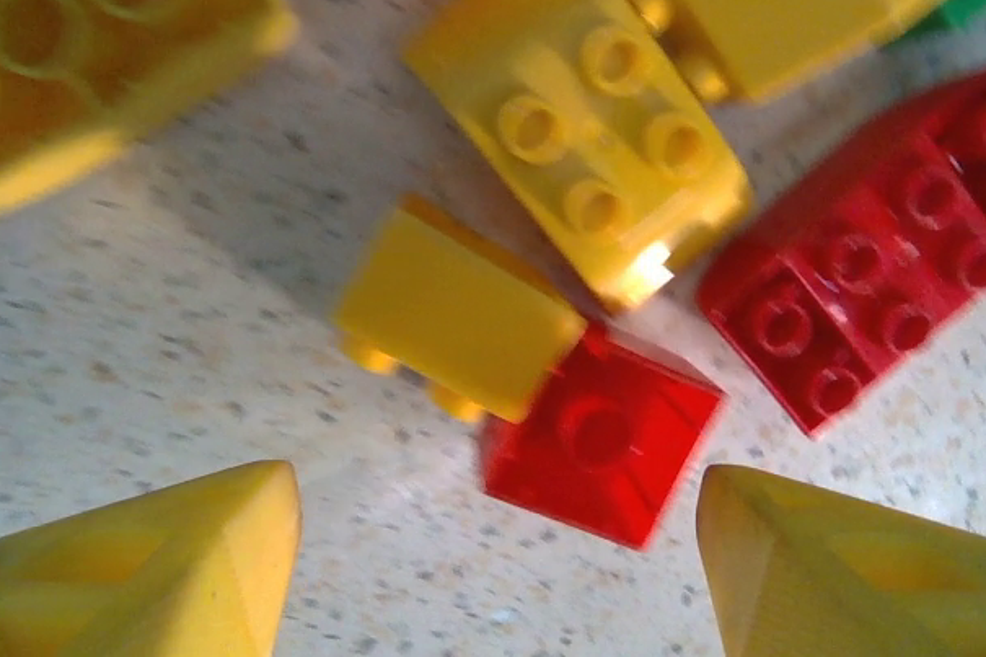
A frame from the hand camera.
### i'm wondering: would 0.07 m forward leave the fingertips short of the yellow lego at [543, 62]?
No.

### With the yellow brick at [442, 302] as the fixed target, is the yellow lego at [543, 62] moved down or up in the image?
Down.

